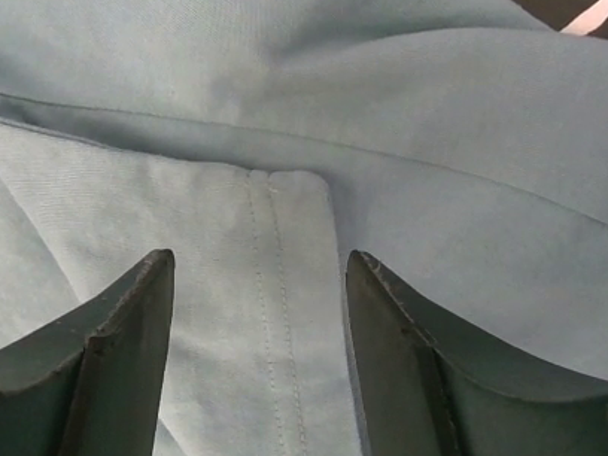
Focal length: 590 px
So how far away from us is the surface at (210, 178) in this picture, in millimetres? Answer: The surface at (210, 178) sits about 171 millimetres away.
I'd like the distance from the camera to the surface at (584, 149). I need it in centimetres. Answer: 17.3 centimetres or so.
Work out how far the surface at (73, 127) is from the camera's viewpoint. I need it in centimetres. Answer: Roughly 18.0 centimetres.
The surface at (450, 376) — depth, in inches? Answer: Approximately 3.0 inches.
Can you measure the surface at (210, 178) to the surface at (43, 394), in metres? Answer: That's roughly 0.113 metres.
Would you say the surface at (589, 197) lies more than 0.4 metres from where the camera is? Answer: No
